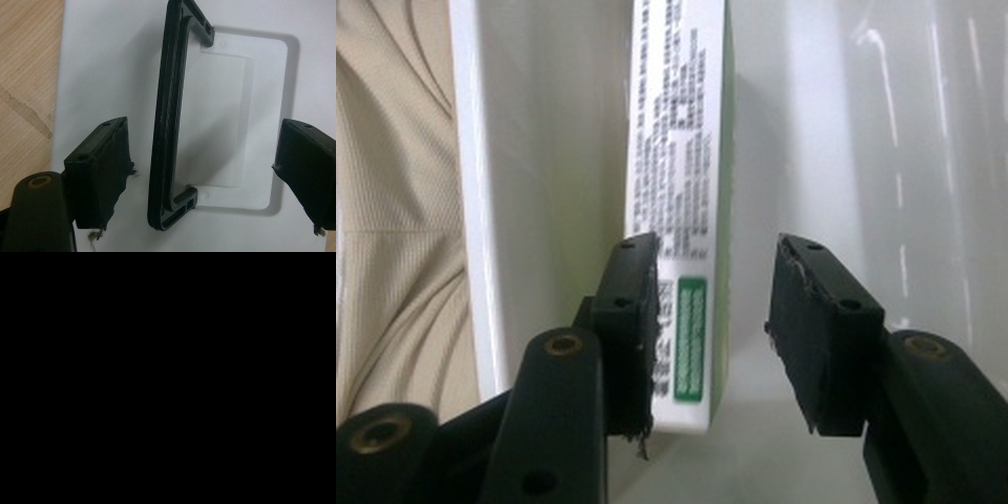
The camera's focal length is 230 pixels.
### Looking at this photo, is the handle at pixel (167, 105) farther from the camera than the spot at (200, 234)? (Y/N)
N

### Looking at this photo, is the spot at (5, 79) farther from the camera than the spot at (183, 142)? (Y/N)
Y

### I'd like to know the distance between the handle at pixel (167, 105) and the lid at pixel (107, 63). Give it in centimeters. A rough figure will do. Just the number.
7

